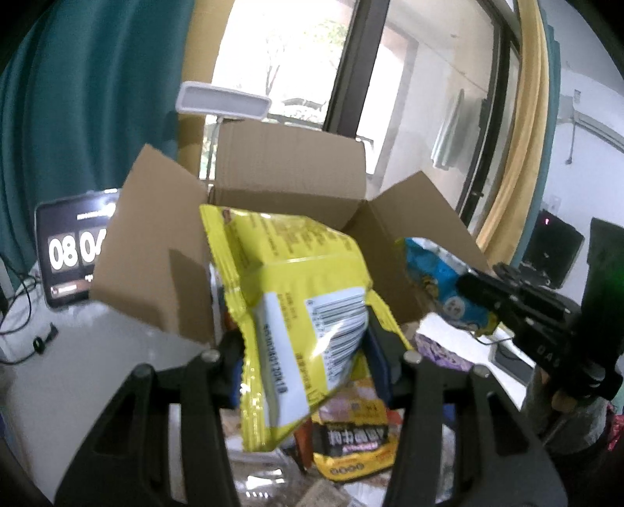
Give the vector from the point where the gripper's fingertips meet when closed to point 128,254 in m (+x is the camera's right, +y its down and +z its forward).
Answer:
(-0.140, -0.033, 0.016)

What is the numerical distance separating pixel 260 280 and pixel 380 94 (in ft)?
2.443

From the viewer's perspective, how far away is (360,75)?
0.464 metres

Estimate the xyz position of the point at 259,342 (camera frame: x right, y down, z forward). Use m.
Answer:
(-0.021, 0.037, 0.091)

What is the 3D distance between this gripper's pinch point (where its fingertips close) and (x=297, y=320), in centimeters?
3.8

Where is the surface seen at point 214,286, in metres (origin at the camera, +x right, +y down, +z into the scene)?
(-0.122, 0.044, 0.288)

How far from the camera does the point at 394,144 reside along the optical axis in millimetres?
727

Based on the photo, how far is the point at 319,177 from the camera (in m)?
0.381

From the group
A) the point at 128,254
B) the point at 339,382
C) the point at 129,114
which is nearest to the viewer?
the point at 339,382

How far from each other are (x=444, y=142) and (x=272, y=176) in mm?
830

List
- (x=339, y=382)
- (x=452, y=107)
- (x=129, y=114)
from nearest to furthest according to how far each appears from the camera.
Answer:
(x=339, y=382)
(x=129, y=114)
(x=452, y=107)

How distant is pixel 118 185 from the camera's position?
1.030 ft

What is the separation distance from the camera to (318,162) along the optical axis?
37.7 centimetres

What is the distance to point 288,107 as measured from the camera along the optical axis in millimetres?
539

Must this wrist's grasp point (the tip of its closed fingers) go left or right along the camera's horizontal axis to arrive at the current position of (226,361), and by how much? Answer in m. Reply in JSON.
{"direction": "left", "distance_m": 0.032}

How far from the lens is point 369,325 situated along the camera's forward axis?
0.347 feet

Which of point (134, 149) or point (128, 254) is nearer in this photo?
point (128, 254)

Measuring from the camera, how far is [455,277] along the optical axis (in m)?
0.171

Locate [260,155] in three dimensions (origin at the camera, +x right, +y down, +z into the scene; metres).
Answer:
(-0.076, -0.147, 0.339)

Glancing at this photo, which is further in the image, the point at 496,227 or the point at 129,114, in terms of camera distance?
the point at 496,227

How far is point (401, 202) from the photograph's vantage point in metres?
0.370

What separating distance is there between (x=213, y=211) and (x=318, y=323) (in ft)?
0.240

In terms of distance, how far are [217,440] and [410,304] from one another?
0.325 metres

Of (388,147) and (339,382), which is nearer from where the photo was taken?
(339,382)

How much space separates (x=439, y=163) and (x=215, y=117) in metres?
0.895

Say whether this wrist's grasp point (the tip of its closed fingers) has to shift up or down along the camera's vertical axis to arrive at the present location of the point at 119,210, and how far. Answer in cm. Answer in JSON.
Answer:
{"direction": "up", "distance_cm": 7.0}

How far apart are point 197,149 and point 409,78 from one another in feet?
2.260
